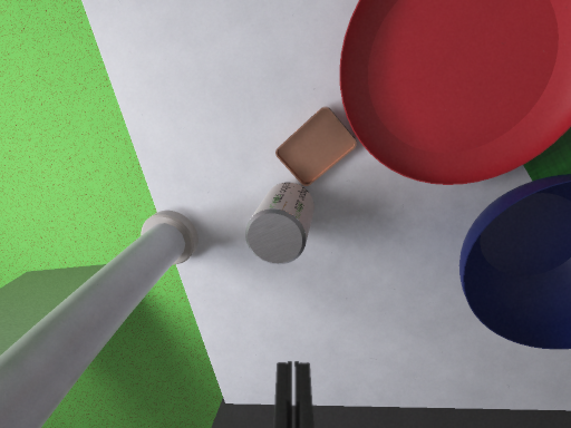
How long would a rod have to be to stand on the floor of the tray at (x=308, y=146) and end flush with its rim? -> 1.0 cm
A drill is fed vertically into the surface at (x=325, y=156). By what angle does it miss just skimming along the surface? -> 90°
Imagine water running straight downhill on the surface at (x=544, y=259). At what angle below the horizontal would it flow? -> 0°
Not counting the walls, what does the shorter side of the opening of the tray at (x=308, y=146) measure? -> 6.3 cm
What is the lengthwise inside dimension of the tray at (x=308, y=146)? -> 8.9 cm
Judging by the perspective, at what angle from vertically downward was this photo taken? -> 25°
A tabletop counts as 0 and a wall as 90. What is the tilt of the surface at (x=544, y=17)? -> 0°
